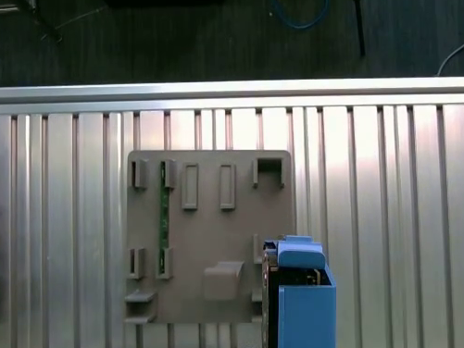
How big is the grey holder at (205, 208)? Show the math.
Actual size ≈ 21.3 cm
Opposite edges: (209, 151), (209, 321)
Apparent size = 321 - 151 = 170 px
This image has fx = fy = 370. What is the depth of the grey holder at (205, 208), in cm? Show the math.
Distance from the camera = focal length * actual size / apparent size = 370 * 21.3 / 170 = 46.4 cm
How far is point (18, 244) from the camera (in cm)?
46.0
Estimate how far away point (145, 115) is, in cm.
46.8
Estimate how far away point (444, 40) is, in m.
1.331
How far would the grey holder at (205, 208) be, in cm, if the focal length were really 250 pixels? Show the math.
Distance from the camera = focal length * actual size / apparent size = 250 * 21.3 / 170 = 31.3 cm
